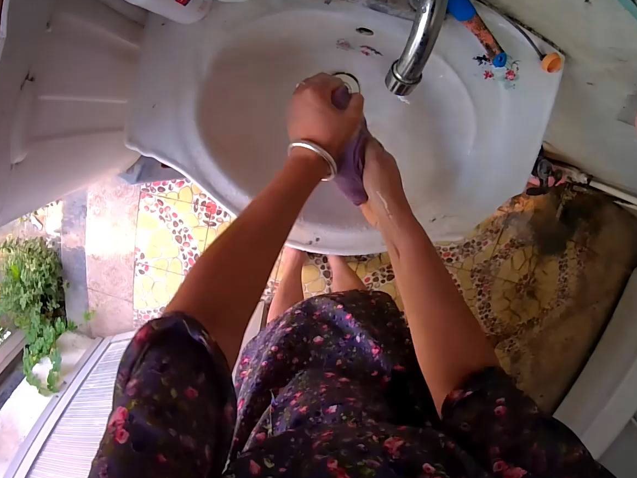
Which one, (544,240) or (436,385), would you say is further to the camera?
(544,240)

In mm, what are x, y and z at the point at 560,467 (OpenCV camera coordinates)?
(183, 173, 161)

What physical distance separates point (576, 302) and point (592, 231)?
1.424 ft

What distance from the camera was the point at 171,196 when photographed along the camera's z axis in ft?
3.94

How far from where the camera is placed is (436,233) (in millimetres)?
487

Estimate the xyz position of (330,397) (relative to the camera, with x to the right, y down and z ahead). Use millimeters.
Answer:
(16, 235, 461)

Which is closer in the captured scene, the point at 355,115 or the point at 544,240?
the point at 355,115

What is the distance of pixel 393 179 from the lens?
40.2cm

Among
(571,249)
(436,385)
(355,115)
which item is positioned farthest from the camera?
(571,249)

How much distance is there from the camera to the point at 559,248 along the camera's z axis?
139.1 cm

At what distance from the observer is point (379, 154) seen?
0.41 m

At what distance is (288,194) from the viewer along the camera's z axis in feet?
1.16

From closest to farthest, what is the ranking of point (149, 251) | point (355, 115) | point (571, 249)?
point (355, 115) < point (149, 251) < point (571, 249)

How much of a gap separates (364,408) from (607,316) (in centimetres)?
212.2

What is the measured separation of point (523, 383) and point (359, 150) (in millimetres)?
2058

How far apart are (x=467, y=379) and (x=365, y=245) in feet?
0.80

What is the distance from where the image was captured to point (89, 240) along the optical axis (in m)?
1.23

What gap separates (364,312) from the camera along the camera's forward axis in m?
0.76

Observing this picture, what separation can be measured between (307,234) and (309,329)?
297mm

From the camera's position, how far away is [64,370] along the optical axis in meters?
1.17

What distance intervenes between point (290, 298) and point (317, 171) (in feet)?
2.25

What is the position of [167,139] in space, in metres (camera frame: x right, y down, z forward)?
(-0.212, -0.140, 0.426)

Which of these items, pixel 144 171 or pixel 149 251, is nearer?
pixel 144 171
